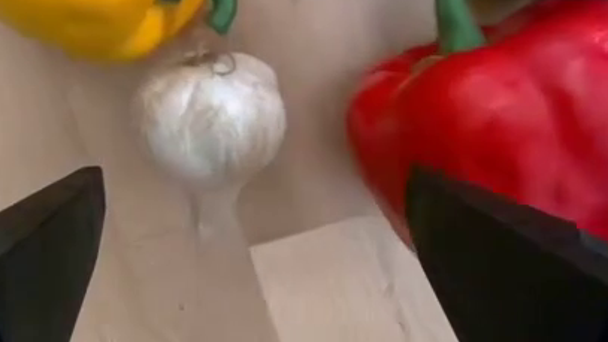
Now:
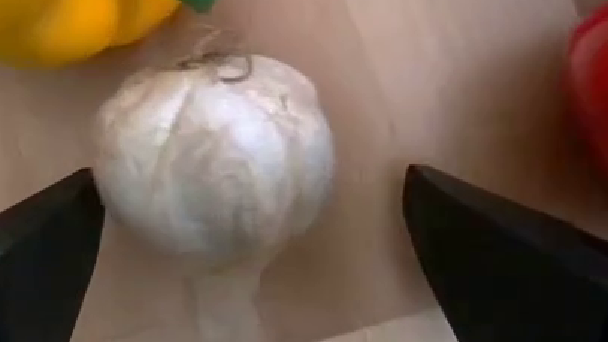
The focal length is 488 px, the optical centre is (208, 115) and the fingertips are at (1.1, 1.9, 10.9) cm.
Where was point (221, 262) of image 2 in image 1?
[216, 184]
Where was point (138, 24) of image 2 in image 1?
[171, 33]
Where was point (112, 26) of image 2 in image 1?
[159, 37]
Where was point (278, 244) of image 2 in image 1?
[252, 171]
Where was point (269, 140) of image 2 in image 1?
[247, 111]
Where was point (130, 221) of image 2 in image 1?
[162, 161]
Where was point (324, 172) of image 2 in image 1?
[280, 127]
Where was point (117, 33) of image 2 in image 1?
[160, 41]
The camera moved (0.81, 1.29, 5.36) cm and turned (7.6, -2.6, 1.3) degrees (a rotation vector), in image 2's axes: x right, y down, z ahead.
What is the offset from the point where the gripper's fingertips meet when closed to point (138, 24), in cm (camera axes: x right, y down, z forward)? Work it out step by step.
Match in image 1: (171, 33)
Lens distortion: small
Without the rotation = (171, 33) rotated by (-7.6, 2.6, -1.3) degrees = (192, 99)
Shift in y = 99 - 24 = 75 px
Pixels from centre = 99 - 115 = -16 px
Depth = (focal length × move down - pixels from centre × move ahead) / shift = (488 × 1.29 - (-16) × 5.36) / 75 = (629.52 - (-85.76)) / 75 = 715.28 / 75 = 9.5 cm
Right of the camera = (x - centre x) × depth / focal length = (138 - 208) × 9.5 / 488 = -1.4 cm
Down from the camera = (y - centre y) × depth / focal length = (24 - 115) × 9.5 / 488 = -1.8 cm
From the fingertips = (right, down, depth) - fingertips = (-1.4, -1.8, 9.5) - (1.1, 1.9, 10.9) = (-2.5, -3.7, -1.4) cm
Between the fingers? no
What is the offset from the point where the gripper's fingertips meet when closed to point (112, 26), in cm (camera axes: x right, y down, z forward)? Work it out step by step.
Match in image 1: (159, 37)
Lens distortion: small
Without the rotation = (159, 37) rotated by (-7.6, 2.6, -1.3) degrees = (181, 103)
Shift in y = 103 - 26 = 77 px
Pixels from centre = 103 - 115 = -12 px
Depth = (focal length × move down - pixels from centre × move ahead) / shift = (488 × 1.29 - (-12) × 5.36) / 77 = (629.52 - (-64.32)) / 77 = 693.84 / 77 = 9.0 cm
Right of the camera = (x - centre x) × depth / focal length = (112 - 208) × 9.0 / 488 = -1.8 cm
Down from the camera = (y - centre y) × depth / focal length = (26 - 115) × 9.0 / 488 = -1.6 cm
From the fingertips = (right, down, depth) - fingertips = (-1.8, -1.6, 9.0) - (1.1, 1.9, 10.9) = (-2.9, -3.5, -1.9) cm
Between the fingers? no
